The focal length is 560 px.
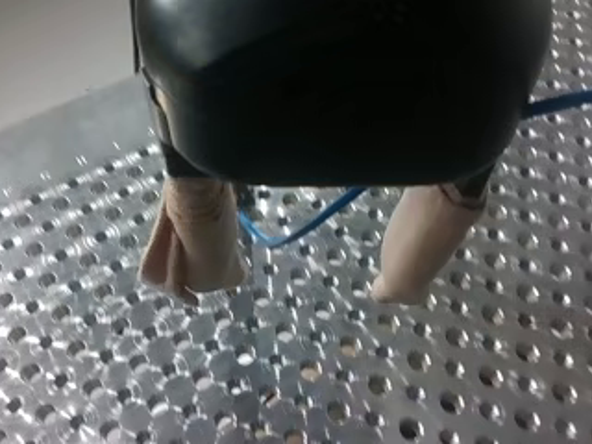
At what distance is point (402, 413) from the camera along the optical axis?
0.721ft

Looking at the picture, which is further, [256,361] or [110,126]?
[110,126]

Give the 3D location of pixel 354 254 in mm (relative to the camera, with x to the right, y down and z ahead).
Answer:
(27, 15, 264)

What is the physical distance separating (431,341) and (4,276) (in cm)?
19.7

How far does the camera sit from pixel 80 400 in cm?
22.5

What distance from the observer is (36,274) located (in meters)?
0.261

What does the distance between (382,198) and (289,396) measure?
4.35 inches

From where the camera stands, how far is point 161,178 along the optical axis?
0.981 feet

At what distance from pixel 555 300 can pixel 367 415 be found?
0.100m

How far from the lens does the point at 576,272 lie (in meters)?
0.256

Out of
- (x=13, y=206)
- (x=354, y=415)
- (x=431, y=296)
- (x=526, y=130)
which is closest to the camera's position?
(x=354, y=415)

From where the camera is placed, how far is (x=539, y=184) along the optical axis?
11.29 inches

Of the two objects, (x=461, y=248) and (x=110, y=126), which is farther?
(x=110, y=126)

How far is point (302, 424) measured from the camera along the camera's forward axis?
21.8cm

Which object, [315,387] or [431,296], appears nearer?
[315,387]

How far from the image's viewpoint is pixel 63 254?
0.269 m

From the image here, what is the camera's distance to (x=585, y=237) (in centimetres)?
26.7

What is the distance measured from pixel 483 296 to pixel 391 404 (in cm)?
6.6

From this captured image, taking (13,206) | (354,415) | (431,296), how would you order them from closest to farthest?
(354,415), (431,296), (13,206)

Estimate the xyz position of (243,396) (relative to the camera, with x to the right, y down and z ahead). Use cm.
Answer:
(-2.1, 7.1, 22.5)

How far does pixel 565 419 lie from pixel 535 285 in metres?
0.059

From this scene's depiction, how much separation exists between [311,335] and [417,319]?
46mm

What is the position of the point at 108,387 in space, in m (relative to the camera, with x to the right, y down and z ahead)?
(-0.077, 0.068, 0.228)
